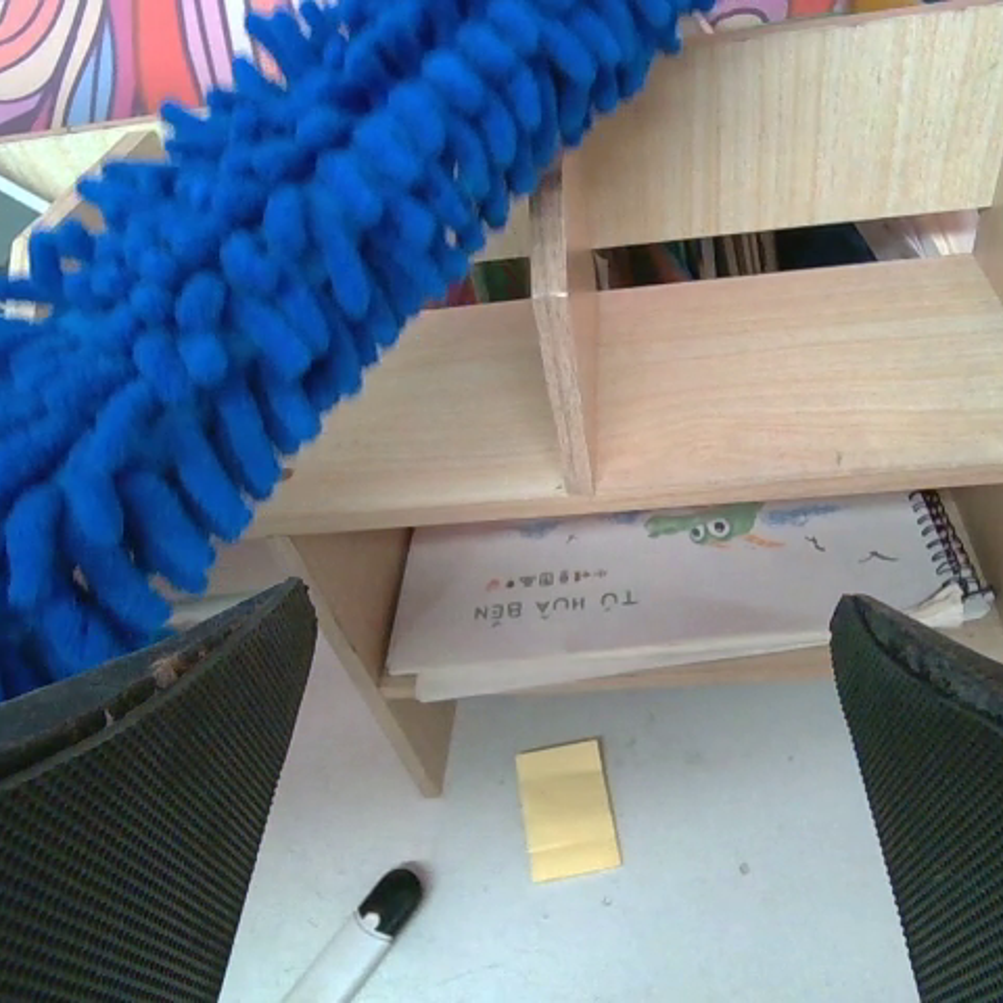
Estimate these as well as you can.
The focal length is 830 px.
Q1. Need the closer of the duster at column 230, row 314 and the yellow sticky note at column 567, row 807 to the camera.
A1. duster

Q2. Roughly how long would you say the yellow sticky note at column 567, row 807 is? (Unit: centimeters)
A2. 7.9

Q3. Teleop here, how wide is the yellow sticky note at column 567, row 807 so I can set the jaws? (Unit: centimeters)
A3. 5.2

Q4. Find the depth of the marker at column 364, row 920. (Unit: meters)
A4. 0.446

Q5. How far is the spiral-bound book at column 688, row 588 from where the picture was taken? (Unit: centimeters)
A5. 41.8

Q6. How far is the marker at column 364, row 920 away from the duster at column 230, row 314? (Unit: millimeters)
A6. 390

